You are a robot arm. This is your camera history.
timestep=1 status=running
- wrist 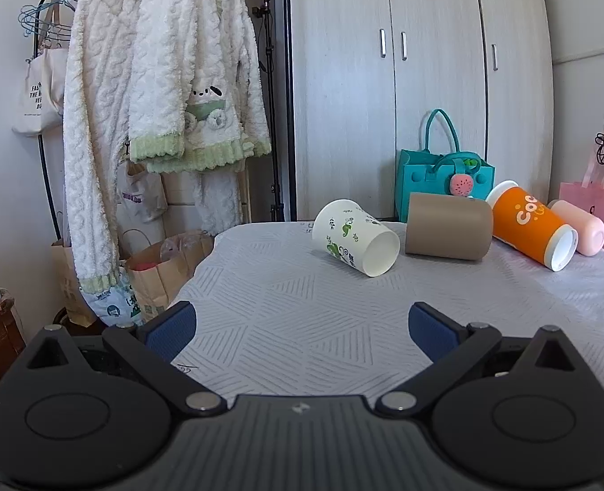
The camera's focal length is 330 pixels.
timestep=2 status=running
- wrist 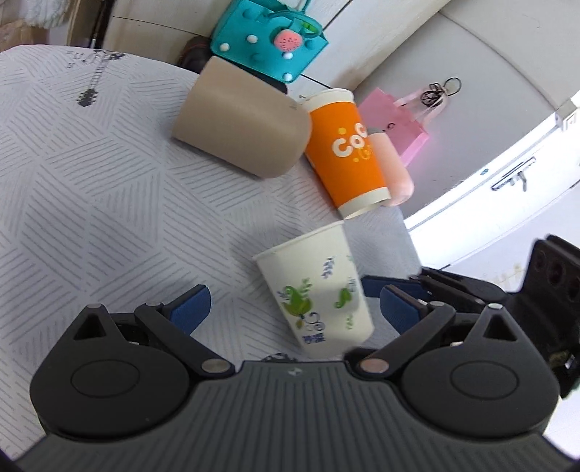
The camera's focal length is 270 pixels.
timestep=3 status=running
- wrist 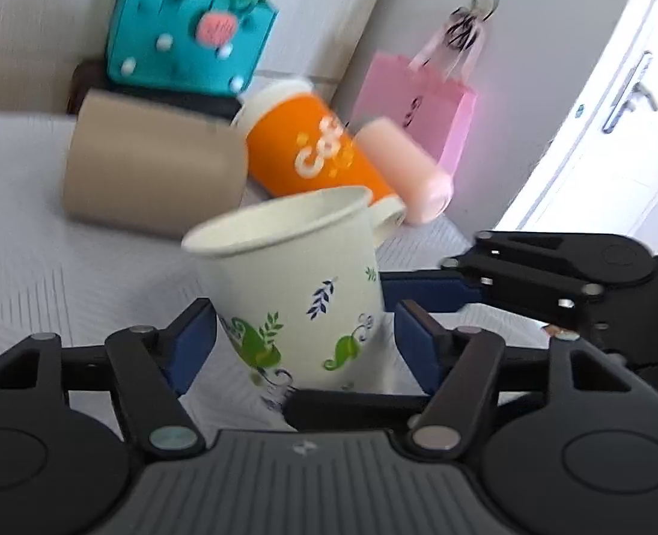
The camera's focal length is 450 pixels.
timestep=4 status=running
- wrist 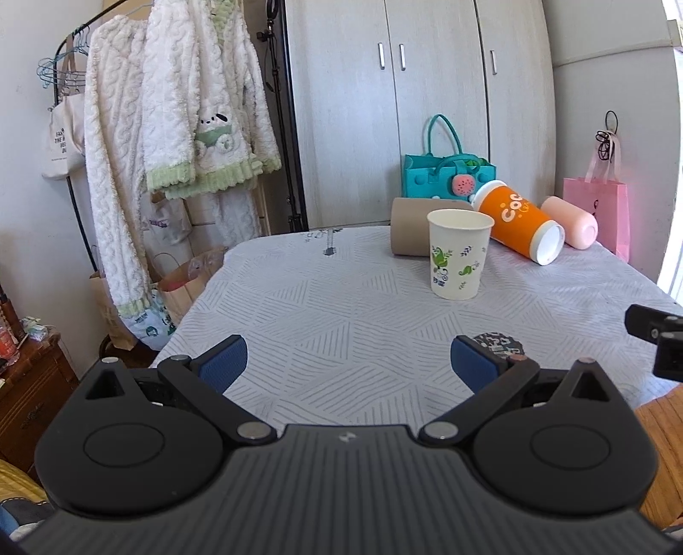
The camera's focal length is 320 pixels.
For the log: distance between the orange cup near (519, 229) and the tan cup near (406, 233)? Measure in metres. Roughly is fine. About 0.15 m.
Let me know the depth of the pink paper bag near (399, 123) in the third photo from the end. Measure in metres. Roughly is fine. About 0.87 m.
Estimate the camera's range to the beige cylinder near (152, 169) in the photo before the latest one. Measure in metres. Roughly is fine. About 0.22 m.
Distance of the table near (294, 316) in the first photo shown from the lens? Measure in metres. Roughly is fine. About 0.28 m.
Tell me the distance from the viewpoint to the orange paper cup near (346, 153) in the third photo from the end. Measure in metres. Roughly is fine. About 0.27 m.
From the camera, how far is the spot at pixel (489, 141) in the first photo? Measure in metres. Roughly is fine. About 1.01 m.
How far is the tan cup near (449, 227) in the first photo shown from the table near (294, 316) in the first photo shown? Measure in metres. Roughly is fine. About 0.20 m.
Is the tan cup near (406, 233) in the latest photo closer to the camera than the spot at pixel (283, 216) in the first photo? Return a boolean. True
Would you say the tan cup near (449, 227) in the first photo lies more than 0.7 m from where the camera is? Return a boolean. False
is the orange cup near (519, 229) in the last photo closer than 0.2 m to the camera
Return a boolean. False
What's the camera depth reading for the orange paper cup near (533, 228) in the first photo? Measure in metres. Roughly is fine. About 0.34 m.
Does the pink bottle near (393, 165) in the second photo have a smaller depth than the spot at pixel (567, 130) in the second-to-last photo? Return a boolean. True
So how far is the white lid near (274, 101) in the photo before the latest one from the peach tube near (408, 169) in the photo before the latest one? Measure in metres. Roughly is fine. About 0.14 m.
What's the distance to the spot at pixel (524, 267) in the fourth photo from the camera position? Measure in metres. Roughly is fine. About 0.36 m.
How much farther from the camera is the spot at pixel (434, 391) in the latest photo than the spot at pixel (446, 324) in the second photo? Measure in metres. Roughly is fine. 0.13 m.
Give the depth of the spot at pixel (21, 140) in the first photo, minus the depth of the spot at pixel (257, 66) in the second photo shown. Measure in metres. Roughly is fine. 0.18 m.
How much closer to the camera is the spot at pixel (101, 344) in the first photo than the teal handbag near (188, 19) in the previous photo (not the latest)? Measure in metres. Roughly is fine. 0.57 m.
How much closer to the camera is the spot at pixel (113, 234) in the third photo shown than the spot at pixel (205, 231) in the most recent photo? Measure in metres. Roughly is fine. 1.00 m.
